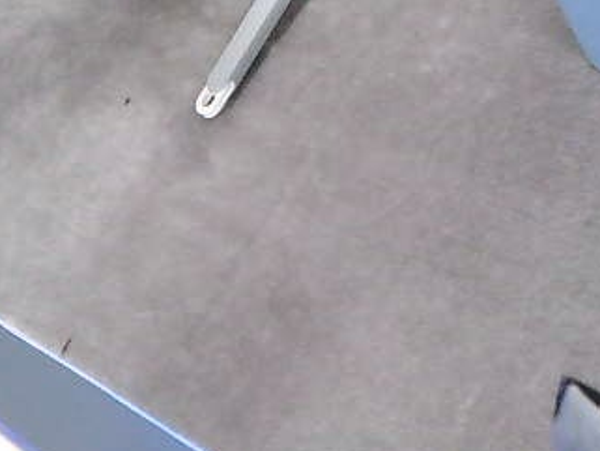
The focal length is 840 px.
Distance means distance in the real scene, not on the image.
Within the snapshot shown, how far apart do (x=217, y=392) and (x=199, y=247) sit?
0.08 m

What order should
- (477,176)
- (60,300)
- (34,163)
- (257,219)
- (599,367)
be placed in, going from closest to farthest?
(599,367), (477,176), (257,219), (60,300), (34,163)

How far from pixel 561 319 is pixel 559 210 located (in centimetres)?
5.0

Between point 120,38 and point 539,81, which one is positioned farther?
point 120,38

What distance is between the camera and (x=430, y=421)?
1.189 feet

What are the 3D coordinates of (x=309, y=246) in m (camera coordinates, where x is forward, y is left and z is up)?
(0.423, -0.005, -0.010)

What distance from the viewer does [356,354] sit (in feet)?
1.28

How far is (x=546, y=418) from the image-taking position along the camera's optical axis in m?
0.34

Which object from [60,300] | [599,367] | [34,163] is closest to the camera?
[599,367]

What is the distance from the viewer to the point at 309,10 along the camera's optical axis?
48.9 cm

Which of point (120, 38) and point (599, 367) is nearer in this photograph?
point (599, 367)

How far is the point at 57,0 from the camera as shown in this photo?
23.33 inches

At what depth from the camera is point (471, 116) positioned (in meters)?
0.42

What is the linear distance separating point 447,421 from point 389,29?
0.703ft

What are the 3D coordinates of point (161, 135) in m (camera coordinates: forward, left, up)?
(0.497, 0.082, 0.053)

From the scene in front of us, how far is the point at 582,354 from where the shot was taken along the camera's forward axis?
0.35m

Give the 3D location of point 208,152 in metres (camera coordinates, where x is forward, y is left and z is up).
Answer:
(0.477, 0.052, 0.042)

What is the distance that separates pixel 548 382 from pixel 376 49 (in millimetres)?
201

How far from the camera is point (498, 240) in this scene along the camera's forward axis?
1.260 ft

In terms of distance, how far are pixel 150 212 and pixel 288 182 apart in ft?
0.28

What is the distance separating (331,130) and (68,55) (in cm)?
21.8

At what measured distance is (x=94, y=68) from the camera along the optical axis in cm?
54.7
